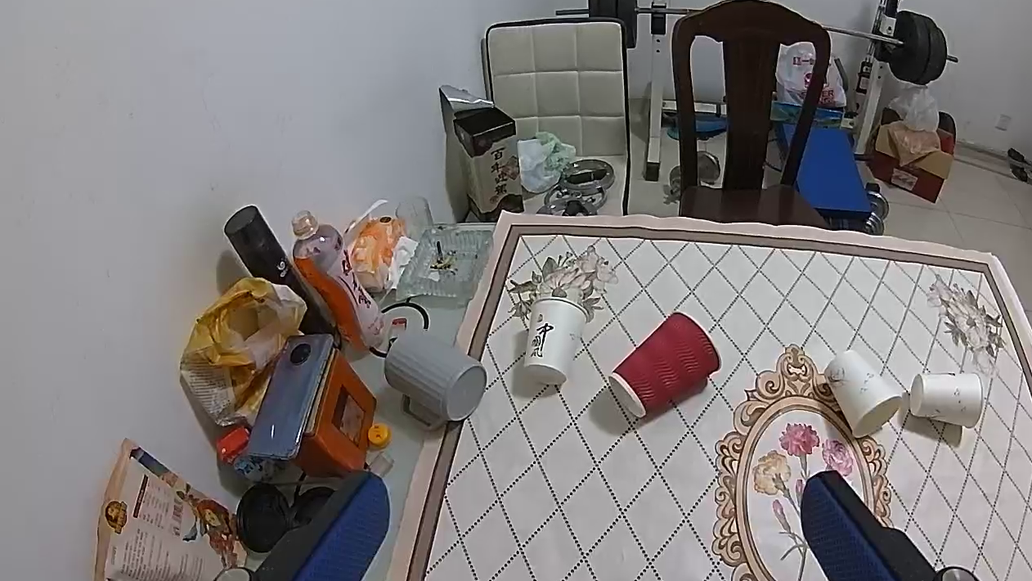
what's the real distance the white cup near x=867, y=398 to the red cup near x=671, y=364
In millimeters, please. About 230 mm.
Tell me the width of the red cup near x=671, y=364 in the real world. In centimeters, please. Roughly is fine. 8 cm or so.
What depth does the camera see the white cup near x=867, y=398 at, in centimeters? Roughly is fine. It's 50 cm away.
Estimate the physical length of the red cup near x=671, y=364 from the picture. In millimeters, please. I'd say 122 mm.
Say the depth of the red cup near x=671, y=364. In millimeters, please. Approximately 546 mm.
